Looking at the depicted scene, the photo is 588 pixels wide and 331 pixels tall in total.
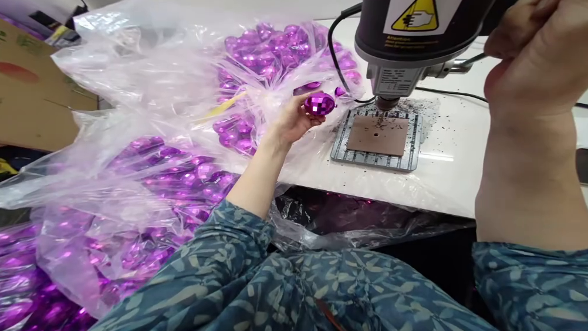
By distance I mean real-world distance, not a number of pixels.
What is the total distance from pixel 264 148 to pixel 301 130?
85 mm

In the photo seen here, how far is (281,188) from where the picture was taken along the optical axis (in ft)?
1.43

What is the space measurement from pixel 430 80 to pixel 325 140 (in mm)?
335

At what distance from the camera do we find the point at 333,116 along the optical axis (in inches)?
16.38

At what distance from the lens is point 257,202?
34.3 centimetres

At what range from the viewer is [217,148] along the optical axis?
0.48 metres

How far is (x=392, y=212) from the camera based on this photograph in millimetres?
522

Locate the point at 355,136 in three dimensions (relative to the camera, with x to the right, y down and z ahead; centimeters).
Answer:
(13.2, -8.3, 38.8)

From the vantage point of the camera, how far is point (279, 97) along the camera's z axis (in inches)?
14.99

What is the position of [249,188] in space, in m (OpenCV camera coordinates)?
(-0.076, 0.052, 0.336)

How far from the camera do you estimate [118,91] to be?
336 millimetres

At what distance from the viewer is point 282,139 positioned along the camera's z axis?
32.5cm

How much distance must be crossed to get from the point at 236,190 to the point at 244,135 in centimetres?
20.3

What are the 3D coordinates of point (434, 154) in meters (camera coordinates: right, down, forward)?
(0.288, -0.031, 0.359)

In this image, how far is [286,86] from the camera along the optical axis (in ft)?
1.29
